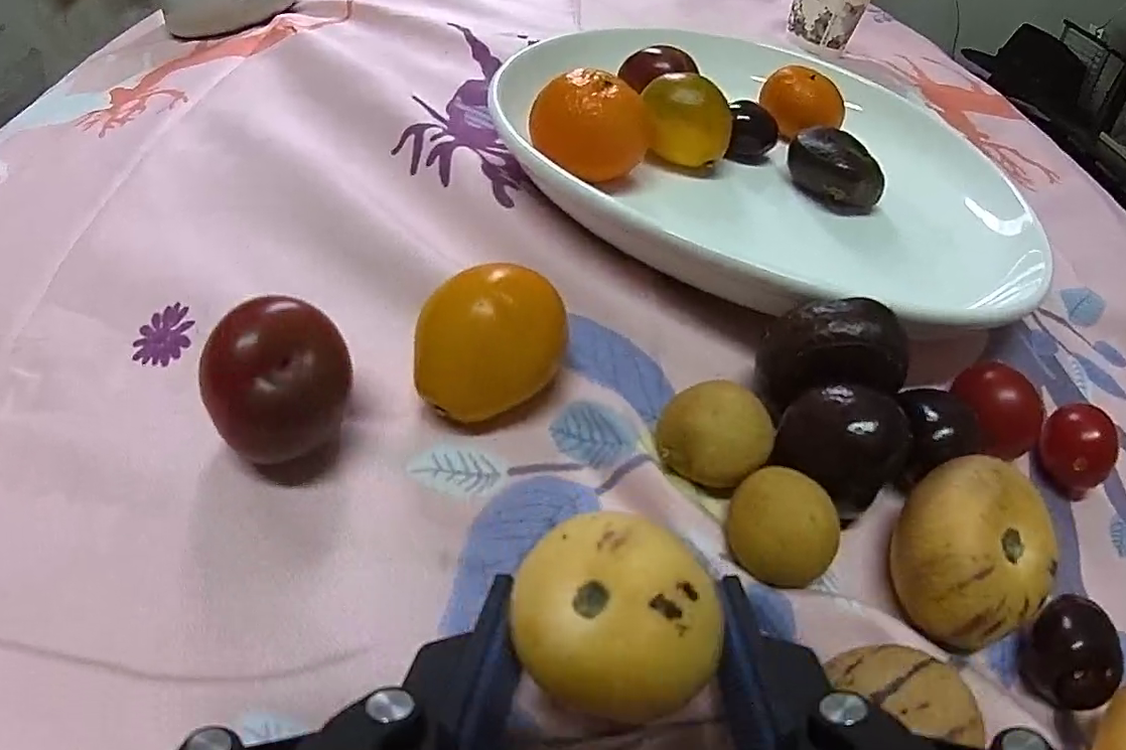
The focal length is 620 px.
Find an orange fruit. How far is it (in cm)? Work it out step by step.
Location: (489, 343)
Edge pixels: (490, 263), (490, 422)
Span in the image = 422 - 263 = 159 px
Physical span ≈ 4.0 cm
Distance from the camera = focal length × physical span / span in the image = 620 × 4.0 / 159 = 15.6 cm
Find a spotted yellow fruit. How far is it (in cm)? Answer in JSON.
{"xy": [615, 635], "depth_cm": 9.2}
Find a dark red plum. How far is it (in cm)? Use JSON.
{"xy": [275, 381], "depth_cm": 12.5}
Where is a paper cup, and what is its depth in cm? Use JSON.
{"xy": [832, 3], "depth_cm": 39.4}
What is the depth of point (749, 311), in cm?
19.3
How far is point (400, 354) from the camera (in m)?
0.17
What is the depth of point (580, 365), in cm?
17.2
